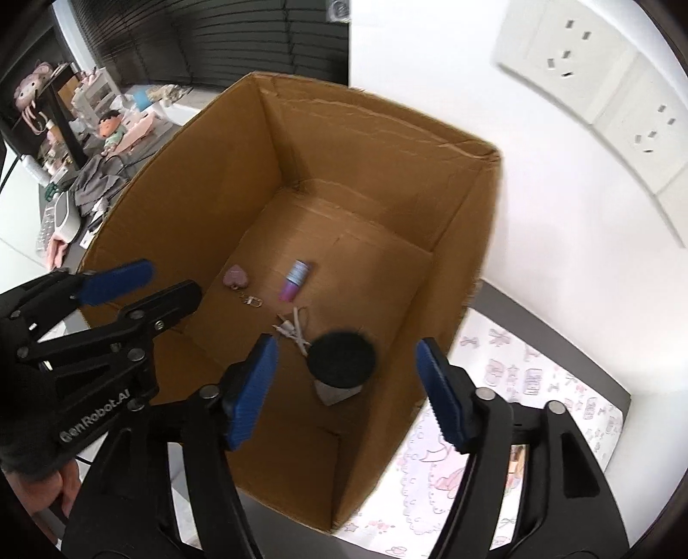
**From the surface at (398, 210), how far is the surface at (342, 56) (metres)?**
0.206

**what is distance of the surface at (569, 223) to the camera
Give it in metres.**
0.186

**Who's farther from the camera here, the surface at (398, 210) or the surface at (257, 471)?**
surface at (398, 210)

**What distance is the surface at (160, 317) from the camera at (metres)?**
0.097

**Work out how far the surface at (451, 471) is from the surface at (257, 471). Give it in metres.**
0.290

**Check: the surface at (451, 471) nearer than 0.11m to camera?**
no

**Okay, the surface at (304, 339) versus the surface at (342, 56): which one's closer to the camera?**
surface at (342, 56)

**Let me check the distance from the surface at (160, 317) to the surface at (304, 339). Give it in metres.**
0.235

